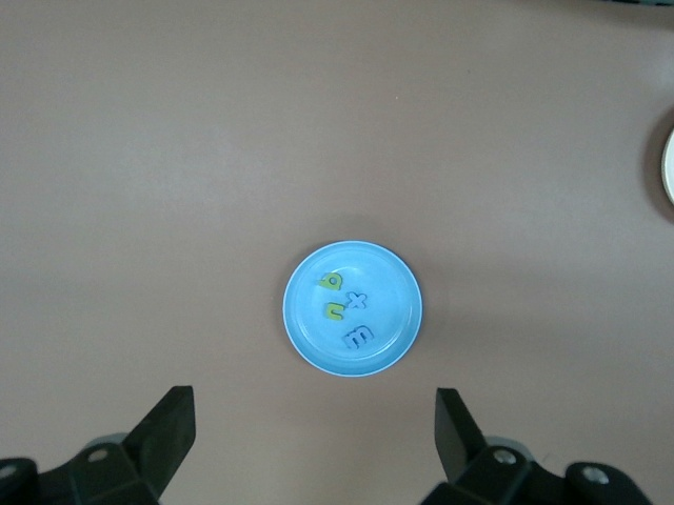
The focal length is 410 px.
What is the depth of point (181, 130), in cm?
58.6
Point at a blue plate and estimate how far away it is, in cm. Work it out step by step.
Location: (352, 300)
Opposite edges: (283, 308), (421, 308)
Size in pixels = 421 - 283 = 138 px
Actual size ≈ 19.9 cm
Distance = focal length * actual size / size in pixels = 410 * 19.9 / 138 = 59.1 cm
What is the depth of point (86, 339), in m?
0.61
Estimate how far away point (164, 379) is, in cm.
62.0
